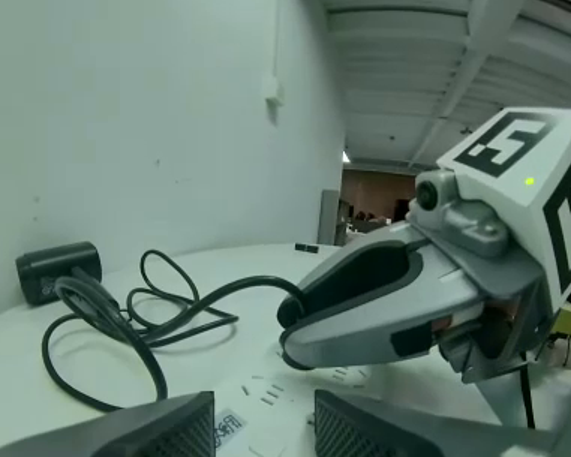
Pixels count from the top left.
[request] How far does the camera sit from the spot at 218,96, in m?
[reply] 0.6 m
[request] Work out how far the spot at 83,140 is from the camera's viewpoint. In m, please.
[reply] 0.3 m
[request] Of the spot at 292,135 and the spot at 382,209, which lies nearer to the camera?
[reply] the spot at 292,135
[request] Is the spot at 433,149 further back in the scene than the spot at 397,200?
[reply] no
[request] From this vantage point, how far off is the spot at 385,96, in m?
[reply] 3.0 m
[request] How distant is the spot at 218,96 from the spot at 433,149, in m?
[reply] 5.2 m
